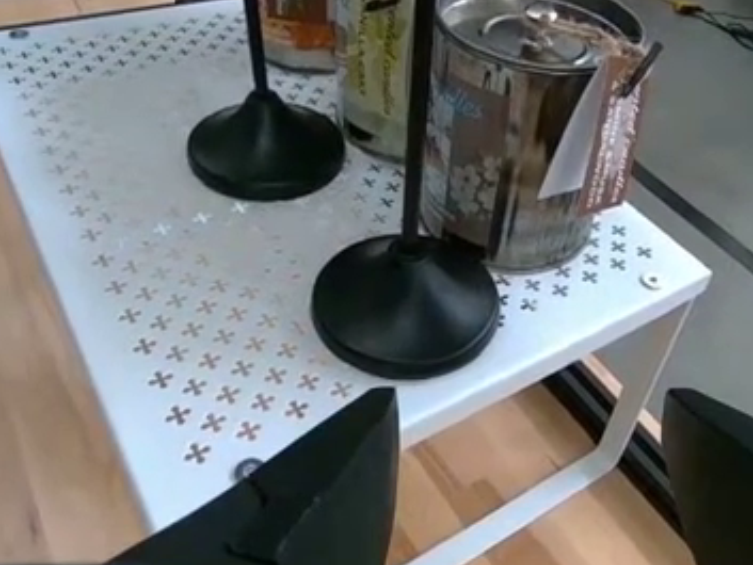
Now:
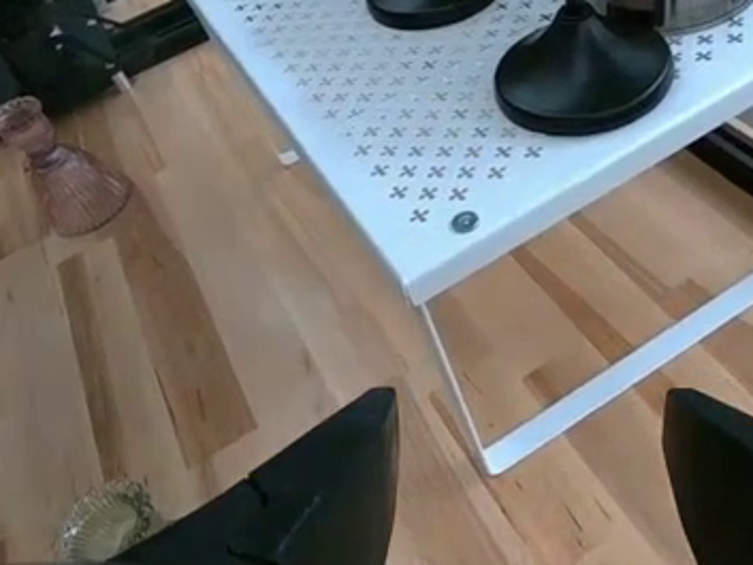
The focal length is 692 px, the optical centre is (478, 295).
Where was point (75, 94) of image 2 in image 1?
out of view
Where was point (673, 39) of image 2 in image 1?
[501, 277]
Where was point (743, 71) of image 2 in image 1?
[564, 331]
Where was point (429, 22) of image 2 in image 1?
[253, 195]
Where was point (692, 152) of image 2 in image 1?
hidden
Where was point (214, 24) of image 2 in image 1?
out of view
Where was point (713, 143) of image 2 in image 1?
hidden
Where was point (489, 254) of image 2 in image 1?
hidden
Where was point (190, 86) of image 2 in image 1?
out of view
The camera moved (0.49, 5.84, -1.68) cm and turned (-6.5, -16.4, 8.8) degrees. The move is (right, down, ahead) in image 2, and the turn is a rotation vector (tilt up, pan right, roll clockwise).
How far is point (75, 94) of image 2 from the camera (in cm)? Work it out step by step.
Same point in image 1: out of view, so can't triangulate
Estimated depth ~ 64.5 cm
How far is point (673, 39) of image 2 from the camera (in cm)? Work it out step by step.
Same point in image 1: (501, 277)
Lens distortion: small
Corrected for the turn = (501, 277) rotated by (6.5, 16.4, -8.8) degrees = (698, 175)
Parallax in y = 175 - 39 = 136 px
Pixels from centre = 175 - 295 = -120 px
Depth = (focal length * move down - pixels from centre * move ahead) / parallax = (692 * 5.84 - (-120) * (-1.68)) / 136 = (4041.28 - 201.6) / 136 = 3839.68 / 136 = 28.2 cm
